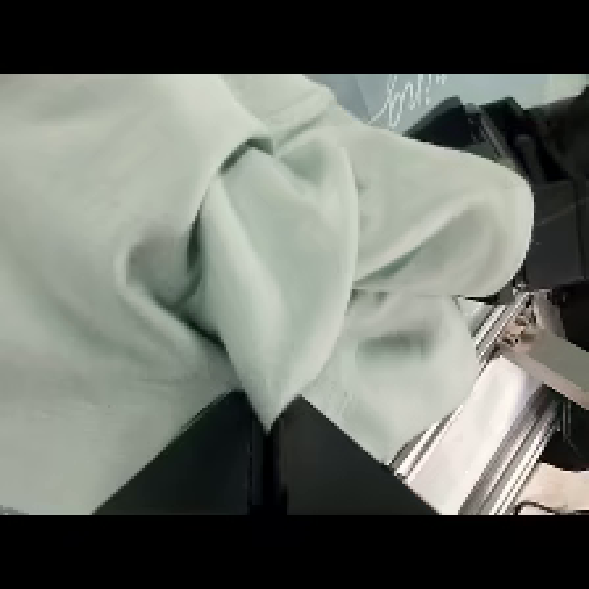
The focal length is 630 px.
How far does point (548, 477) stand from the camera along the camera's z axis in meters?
0.557

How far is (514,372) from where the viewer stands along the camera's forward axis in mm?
497

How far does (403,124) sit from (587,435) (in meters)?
0.328

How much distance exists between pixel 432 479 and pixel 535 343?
0.394 ft

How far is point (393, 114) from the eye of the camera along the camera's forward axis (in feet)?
1.172

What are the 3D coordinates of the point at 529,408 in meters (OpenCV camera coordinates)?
(0.212, 0.087, 0.524)

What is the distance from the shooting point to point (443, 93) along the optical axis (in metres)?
0.381

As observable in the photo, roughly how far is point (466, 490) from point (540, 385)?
11.8 centimetres

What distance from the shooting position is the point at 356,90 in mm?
336

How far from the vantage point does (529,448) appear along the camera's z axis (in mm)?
527

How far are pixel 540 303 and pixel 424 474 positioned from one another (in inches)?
6.29

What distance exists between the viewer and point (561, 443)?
1.793 ft

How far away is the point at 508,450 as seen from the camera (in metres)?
0.510

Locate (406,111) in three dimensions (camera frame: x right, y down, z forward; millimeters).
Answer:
(76, -112, 364)

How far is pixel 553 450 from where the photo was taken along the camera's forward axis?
547mm

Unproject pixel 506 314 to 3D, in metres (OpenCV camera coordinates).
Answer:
(0.170, 0.007, 0.464)

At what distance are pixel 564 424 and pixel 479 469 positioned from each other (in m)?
0.110
